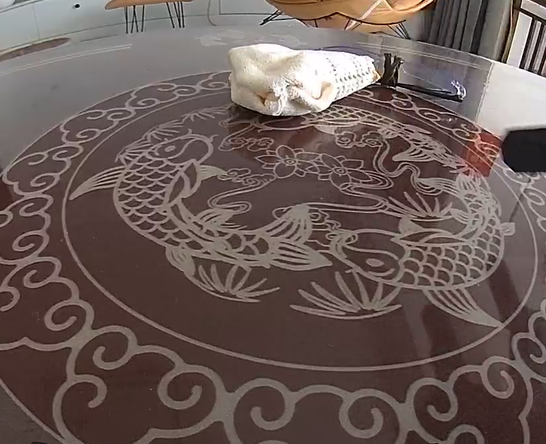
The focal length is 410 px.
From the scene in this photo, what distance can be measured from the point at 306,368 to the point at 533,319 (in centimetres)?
11.0

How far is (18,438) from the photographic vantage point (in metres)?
0.098

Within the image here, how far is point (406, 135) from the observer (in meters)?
0.269

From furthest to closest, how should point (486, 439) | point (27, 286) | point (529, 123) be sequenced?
point (529, 123) > point (27, 286) > point (486, 439)

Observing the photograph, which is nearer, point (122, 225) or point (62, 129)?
point (122, 225)

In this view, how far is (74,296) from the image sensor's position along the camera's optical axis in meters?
0.144

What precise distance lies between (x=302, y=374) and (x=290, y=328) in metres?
0.018

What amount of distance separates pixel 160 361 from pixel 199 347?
14 mm

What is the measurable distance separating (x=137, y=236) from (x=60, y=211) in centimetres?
4.9

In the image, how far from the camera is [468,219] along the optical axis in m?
0.201

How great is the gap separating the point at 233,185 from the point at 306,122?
88 millimetres

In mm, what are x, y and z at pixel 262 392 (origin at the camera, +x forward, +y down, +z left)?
(120, 52, 3)

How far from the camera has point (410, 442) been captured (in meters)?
0.109

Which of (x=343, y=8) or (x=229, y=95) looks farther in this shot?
(x=343, y=8)

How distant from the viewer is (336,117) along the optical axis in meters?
0.276

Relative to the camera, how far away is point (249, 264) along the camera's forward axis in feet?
0.531

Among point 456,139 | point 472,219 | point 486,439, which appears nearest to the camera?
point 486,439

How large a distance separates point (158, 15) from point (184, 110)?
2.426m

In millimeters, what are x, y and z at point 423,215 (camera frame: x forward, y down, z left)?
(198, -6, -75)

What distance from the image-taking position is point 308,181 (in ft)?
0.692

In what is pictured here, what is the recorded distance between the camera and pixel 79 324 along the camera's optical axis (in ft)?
0.440

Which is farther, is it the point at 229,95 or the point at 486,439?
the point at 229,95

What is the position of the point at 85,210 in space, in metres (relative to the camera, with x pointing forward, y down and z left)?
(0.185, -0.009, 0.089)
